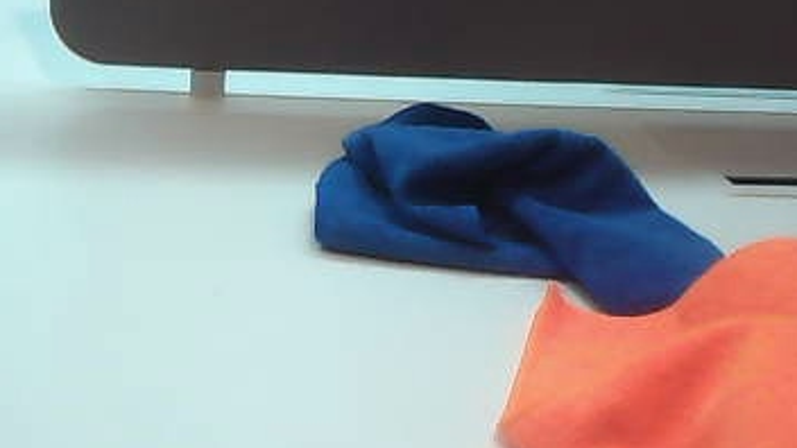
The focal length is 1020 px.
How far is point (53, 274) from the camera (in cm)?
47.0
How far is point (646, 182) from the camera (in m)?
0.633
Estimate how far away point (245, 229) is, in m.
0.527
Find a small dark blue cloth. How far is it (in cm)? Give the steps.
Pixel: (431, 186)
Edges: (507, 273), (540, 129)
Size in pixels = √((540 − 507)² + (273 − 129)²) = 148 px
Physical size ≈ 7.7 cm
Depth = focal length × physical size ÷ size in pixels = 1020 × 7.7 ÷ 148 = 53.1 cm
